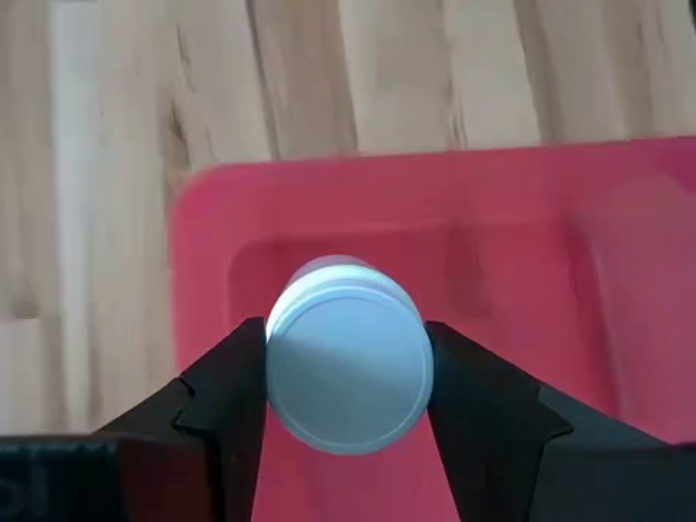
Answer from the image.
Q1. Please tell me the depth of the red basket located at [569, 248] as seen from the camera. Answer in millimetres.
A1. 221

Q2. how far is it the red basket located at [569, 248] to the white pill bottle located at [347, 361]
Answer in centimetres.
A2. 16.4

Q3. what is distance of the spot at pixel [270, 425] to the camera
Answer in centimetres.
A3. 18.9

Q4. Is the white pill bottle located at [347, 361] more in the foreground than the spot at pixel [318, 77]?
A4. Yes.

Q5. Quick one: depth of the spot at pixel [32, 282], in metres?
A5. 0.183

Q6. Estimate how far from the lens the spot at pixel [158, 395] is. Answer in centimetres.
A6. 6.7

